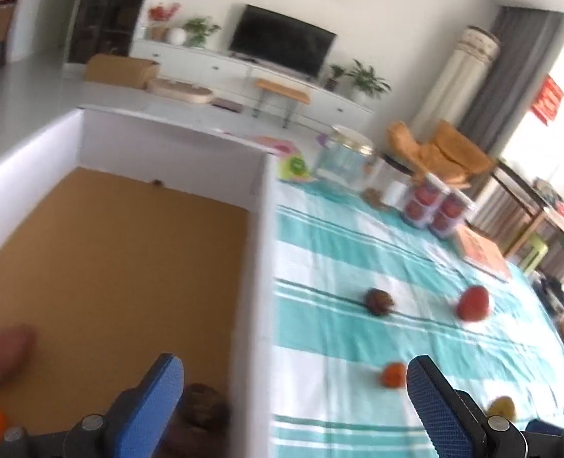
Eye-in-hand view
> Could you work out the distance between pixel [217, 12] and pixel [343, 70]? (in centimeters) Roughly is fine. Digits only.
127
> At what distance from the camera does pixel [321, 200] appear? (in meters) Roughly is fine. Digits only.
0.59
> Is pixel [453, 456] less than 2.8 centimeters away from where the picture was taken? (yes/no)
No.
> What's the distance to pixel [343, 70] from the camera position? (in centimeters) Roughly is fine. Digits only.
259
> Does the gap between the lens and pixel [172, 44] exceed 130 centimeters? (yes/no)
Yes.
